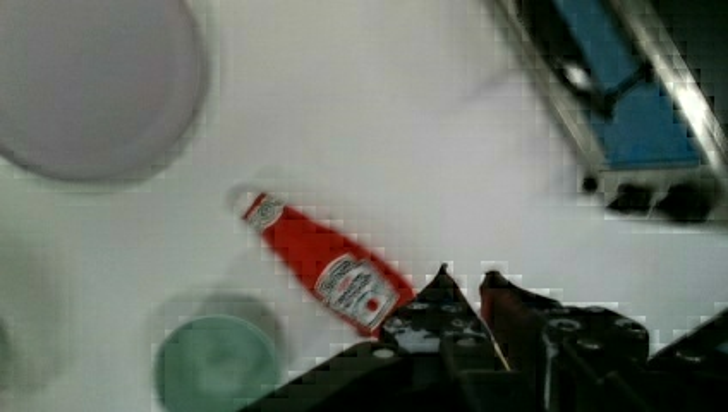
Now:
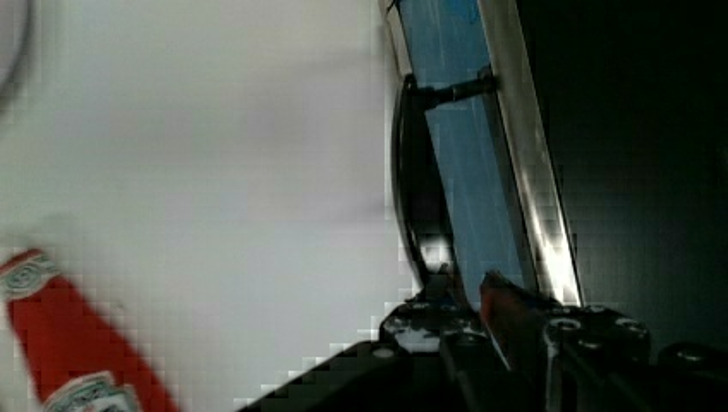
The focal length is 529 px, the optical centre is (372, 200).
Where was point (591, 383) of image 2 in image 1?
on the gripper
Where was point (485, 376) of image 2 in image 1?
on the gripper
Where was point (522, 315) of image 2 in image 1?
on the gripper
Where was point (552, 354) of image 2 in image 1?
on the gripper
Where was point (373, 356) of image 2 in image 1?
on the gripper
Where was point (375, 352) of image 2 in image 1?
on the gripper
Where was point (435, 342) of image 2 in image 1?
on the gripper
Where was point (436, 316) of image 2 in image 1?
on the gripper
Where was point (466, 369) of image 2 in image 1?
on the gripper
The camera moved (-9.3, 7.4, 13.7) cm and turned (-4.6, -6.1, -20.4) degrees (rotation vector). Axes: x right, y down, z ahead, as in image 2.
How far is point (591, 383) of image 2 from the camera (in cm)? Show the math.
In image 1: it moves with the camera, so can't triangulate
Estimated depth ~ 10.7 cm
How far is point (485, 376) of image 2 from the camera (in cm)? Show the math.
In image 1: it moves with the camera, so can't triangulate
Estimated depth ~ 9.3 cm
